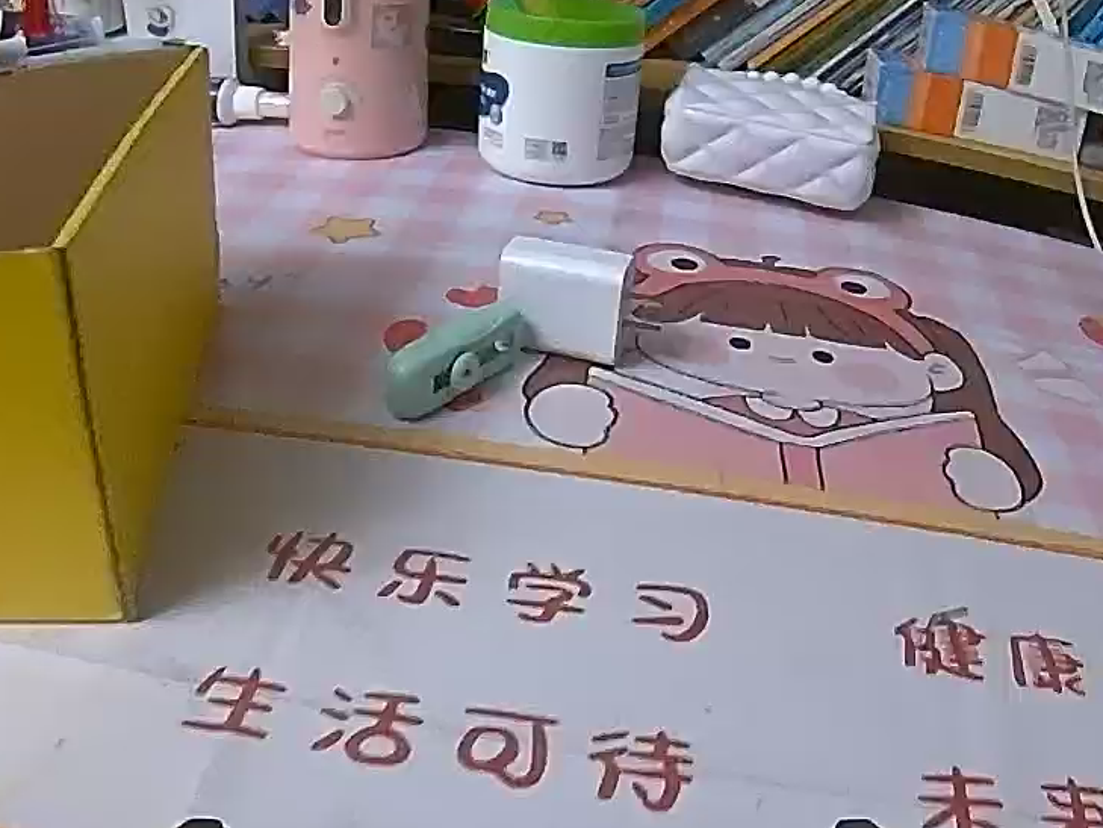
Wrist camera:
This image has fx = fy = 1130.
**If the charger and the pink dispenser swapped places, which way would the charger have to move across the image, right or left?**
left

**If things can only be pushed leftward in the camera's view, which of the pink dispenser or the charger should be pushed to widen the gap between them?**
the pink dispenser

